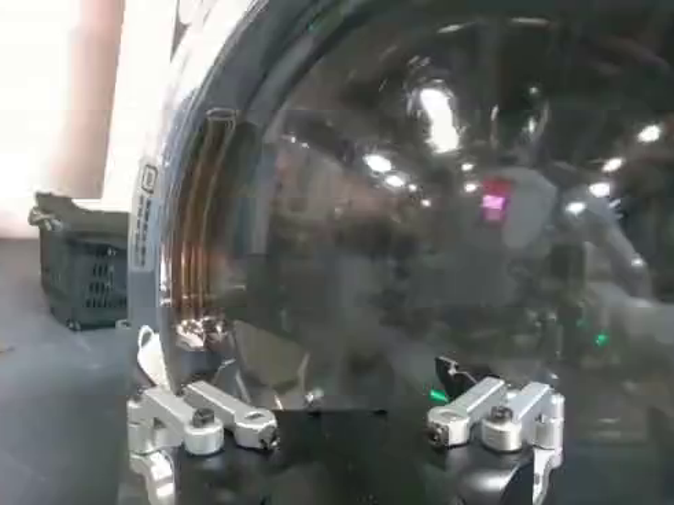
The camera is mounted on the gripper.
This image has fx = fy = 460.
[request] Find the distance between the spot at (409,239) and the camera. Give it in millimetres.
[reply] I'd say 410 millimetres.
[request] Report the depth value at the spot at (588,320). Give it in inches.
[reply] Looks like 14 inches.
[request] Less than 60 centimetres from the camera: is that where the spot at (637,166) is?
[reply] yes
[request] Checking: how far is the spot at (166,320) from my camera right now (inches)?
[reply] 15 inches from the camera.
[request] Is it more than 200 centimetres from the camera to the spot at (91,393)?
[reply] no
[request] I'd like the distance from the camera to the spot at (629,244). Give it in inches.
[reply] It's about 13 inches away.
